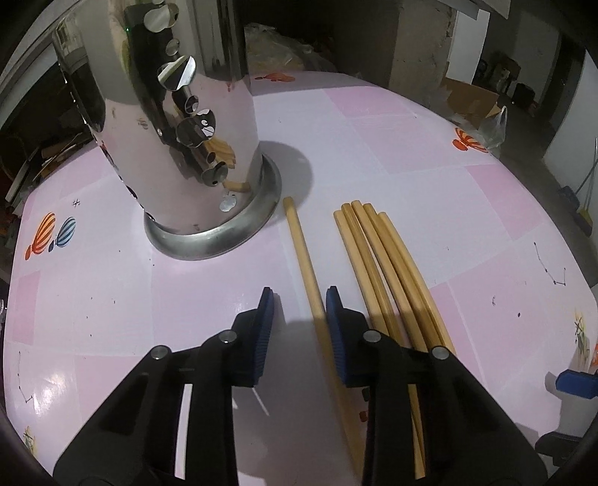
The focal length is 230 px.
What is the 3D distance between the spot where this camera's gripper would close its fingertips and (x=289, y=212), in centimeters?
6.2

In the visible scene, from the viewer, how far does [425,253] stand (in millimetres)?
145

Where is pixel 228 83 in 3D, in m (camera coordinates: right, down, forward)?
(-0.033, -0.071, 0.085)

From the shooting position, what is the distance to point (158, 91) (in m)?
0.062

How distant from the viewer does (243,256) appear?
0.483 feet

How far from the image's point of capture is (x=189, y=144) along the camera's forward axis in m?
0.090

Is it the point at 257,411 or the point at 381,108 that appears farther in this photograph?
the point at 381,108

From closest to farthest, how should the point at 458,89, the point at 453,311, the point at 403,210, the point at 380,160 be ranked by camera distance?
the point at 453,311 < the point at 403,210 < the point at 380,160 < the point at 458,89

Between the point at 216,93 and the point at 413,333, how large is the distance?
0.524 feet

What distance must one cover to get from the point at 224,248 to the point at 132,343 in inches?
3.83

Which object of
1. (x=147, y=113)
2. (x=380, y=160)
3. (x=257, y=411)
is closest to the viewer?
(x=147, y=113)

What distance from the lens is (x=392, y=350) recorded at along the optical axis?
0.068 metres

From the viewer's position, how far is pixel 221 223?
14.2cm

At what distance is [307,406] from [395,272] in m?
0.095

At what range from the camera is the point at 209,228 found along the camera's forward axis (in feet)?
0.461

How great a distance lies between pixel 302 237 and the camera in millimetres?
152

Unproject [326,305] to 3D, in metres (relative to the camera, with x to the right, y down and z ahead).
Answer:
(0.014, 0.037, 0.123)

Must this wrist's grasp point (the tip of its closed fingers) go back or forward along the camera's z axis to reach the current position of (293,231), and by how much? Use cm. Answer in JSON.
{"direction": "forward", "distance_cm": 2.4}

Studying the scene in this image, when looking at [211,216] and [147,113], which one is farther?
[211,216]

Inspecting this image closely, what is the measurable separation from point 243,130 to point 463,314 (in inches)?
7.04

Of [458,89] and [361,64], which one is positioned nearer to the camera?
[361,64]

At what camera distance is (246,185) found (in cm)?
13.8

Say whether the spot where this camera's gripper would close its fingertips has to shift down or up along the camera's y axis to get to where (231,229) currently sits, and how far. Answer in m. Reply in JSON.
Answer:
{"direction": "up", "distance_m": 0.040}

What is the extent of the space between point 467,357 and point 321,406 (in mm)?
99

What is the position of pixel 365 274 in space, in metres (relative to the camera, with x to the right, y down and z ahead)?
(0.039, 0.022, 0.133)

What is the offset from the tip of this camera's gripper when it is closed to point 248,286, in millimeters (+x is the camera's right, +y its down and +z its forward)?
(-32, -5, 6)

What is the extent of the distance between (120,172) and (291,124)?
18.0 centimetres
